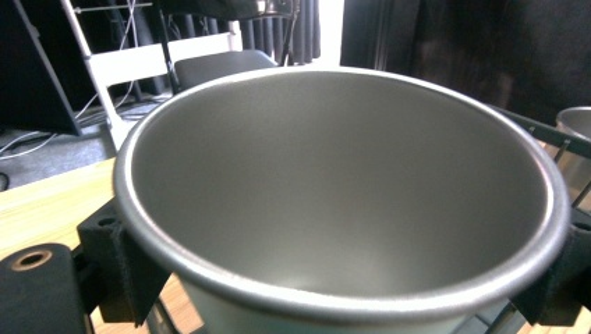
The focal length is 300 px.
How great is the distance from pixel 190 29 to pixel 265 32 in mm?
476

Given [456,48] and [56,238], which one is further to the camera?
[456,48]

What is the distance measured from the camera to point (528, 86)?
1034 millimetres

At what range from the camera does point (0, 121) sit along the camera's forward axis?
145.0 cm

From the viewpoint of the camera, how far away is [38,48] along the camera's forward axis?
113.2 cm

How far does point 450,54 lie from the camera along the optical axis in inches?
48.57

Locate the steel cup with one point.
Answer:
[335, 195]

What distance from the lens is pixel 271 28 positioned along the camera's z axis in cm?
198.4

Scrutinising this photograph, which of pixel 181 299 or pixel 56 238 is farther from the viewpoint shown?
pixel 56 238

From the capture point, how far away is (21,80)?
1.245 metres

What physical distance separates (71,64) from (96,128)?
0.343 metres

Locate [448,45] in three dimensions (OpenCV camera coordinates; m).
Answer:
(0.625, -0.502, 1.232)

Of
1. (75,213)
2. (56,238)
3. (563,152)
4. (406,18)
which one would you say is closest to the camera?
(563,152)

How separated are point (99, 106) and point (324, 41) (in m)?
1.544

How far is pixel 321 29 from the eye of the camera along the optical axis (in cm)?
220.1

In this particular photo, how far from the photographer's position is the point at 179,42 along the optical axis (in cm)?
154.9

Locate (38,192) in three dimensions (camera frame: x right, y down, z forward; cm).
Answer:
(-25.5, 2.5, 29.7)

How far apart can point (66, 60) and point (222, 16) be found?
118.1 centimetres
